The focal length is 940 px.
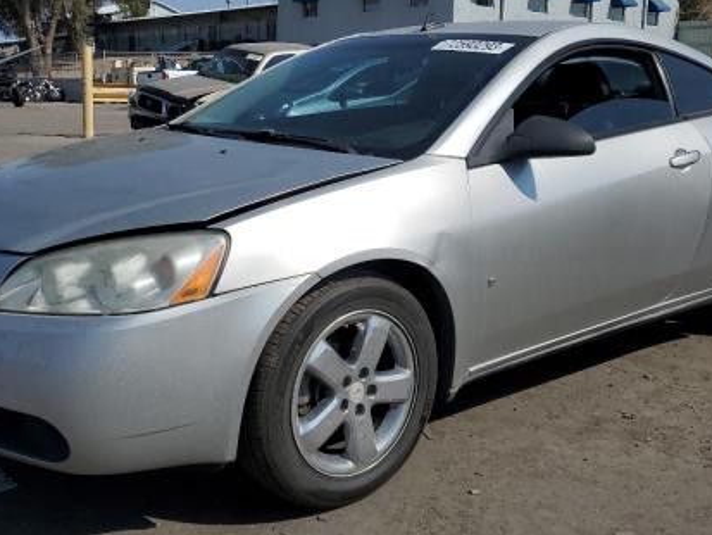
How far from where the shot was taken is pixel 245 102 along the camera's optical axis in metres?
4.08

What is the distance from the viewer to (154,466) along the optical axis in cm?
260

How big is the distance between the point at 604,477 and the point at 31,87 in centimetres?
3368

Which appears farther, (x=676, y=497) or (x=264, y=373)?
(x=676, y=497)

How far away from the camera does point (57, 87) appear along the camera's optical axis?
125ft

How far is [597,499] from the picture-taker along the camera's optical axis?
3.10 metres

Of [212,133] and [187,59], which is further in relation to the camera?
[187,59]

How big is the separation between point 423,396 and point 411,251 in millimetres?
503

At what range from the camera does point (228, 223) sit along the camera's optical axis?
2618 millimetres

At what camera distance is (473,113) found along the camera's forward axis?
3323 mm

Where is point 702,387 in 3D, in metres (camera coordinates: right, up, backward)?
(1.52, -0.53, -4.18)

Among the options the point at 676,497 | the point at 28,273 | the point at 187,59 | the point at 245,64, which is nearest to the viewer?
the point at 28,273

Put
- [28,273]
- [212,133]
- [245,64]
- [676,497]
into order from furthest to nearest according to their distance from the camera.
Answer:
[245,64]
[212,133]
[676,497]
[28,273]

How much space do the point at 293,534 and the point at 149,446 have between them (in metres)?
0.56

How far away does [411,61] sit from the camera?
3.84 meters

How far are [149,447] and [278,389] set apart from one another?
39 centimetres

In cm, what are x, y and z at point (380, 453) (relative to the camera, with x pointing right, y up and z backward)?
(8, -59, -302)

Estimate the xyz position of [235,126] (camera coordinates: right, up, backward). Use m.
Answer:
(-0.49, 0.57, -3.77)

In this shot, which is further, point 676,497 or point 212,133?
point 212,133

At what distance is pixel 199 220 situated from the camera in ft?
8.58

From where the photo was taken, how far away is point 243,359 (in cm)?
259

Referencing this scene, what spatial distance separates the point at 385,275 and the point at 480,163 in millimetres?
567

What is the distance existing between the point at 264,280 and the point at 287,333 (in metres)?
0.17
